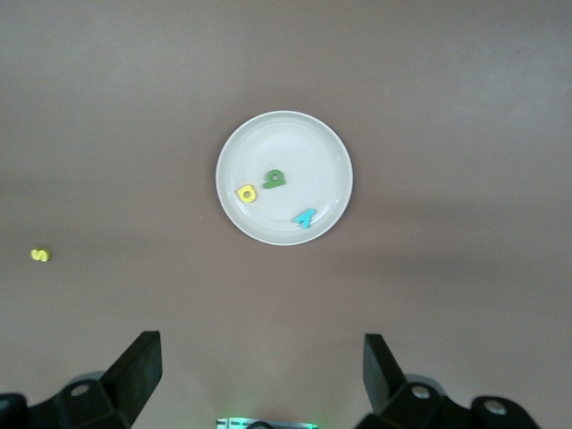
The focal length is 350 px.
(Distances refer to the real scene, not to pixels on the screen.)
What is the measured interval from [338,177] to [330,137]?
6.0 centimetres

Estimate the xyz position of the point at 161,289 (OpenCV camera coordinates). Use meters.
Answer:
(-0.214, 0.123, 0.581)

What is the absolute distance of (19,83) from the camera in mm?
495

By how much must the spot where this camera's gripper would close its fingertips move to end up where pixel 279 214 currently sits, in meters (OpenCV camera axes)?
(-0.003, -0.063, 0.375)

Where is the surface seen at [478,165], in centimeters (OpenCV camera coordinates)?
(28.5, -7.5, 51.5)

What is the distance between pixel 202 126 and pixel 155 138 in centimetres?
7.3

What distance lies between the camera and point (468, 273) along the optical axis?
560mm

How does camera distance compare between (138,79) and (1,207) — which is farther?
(1,207)

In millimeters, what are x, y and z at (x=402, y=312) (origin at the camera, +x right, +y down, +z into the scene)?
(193, 163, 582)

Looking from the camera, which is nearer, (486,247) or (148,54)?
(148,54)

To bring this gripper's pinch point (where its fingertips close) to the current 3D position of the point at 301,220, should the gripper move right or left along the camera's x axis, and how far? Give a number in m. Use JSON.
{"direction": "right", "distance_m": 0.031}

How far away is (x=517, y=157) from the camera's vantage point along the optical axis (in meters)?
0.511

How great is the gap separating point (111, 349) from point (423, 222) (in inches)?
22.88

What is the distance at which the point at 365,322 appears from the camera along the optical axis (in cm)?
58.8

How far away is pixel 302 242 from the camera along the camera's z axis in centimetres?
53.2

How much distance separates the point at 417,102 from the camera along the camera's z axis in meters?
0.492

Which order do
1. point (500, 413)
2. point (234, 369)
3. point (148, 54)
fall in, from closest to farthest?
1. point (500, 413)
2. point (148, 54)
3. point (234, 369)

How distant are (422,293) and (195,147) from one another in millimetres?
432

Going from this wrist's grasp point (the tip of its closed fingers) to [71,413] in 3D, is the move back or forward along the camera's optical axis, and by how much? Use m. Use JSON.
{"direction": "back", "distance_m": 0.068}

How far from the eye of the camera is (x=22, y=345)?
2.022 ft

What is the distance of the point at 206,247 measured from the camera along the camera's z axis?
1.835ft

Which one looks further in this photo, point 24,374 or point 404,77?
point 24,374

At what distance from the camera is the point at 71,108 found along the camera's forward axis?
0.503 meters

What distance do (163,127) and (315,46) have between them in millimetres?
247

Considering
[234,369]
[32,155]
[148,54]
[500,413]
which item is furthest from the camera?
[234,369]

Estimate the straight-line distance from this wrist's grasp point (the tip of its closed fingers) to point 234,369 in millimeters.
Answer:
514

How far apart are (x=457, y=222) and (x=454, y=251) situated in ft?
0.157
